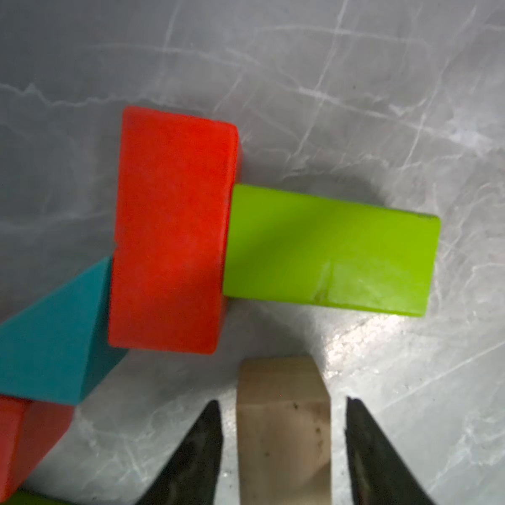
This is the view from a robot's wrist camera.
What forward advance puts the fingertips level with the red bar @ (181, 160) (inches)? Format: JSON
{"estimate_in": 0.5}
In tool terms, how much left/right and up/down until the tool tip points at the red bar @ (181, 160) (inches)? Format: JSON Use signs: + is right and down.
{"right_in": -1.1, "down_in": -3.0}
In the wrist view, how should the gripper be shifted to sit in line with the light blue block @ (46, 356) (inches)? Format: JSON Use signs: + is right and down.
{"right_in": -2.6, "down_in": -1.2}
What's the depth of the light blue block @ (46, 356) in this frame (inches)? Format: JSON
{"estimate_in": 3.0}
